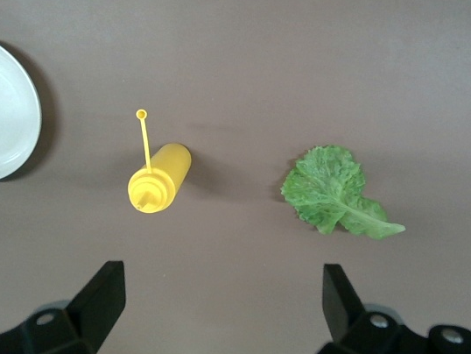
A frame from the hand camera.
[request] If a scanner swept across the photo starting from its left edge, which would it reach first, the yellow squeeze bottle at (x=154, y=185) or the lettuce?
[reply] The yellow squeeze bottle
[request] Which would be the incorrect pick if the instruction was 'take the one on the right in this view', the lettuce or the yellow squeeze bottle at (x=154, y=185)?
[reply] The yellow squeeze bottle
